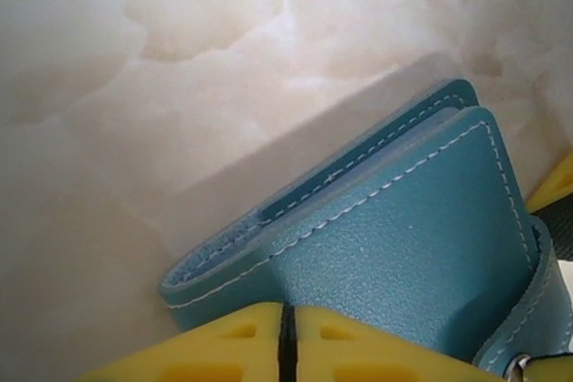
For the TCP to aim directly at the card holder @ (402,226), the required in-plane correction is 22 mm right and 12 mm up.
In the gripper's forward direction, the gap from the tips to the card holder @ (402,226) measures 15 mm.
